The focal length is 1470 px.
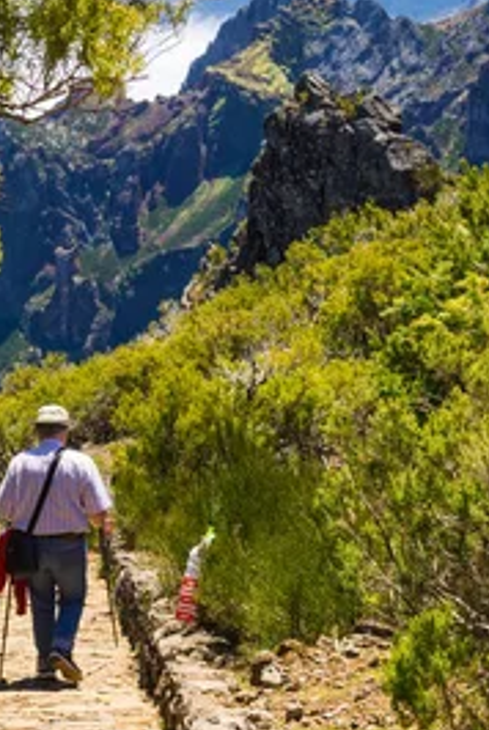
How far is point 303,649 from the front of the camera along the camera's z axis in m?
10.2

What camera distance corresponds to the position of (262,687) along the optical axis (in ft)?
31.6

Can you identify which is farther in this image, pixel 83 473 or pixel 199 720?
pixel 83 473

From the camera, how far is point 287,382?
17425mm

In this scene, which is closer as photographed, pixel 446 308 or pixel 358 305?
pixel 446 308

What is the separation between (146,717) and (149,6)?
5606mm

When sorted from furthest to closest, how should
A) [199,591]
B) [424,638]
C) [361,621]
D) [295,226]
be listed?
[295,226]
[199,591]
[361,621]
[424,638]

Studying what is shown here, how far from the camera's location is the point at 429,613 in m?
6.18

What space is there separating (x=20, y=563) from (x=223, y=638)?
1.71 m

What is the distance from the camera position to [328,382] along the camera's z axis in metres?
17.1

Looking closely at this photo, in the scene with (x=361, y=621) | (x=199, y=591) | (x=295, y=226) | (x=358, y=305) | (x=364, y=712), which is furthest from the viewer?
(x=295, y=226)

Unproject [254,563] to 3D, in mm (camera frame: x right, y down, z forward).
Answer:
(72, 1529, 11326)

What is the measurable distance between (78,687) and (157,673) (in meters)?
0.88

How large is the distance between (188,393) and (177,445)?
887 mm

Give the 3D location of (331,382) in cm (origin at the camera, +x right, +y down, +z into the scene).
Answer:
(99, 21, 1715)

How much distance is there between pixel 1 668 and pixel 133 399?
14.3 metres

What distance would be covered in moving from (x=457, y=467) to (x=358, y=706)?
2467mm

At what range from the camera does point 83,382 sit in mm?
41899

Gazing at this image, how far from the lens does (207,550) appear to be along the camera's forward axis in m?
12.4

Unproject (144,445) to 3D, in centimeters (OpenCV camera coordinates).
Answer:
(-147, 119, 2152)

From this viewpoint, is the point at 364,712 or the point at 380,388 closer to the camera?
the point at 364,712

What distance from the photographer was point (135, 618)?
1432 centimetres

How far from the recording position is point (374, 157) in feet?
246
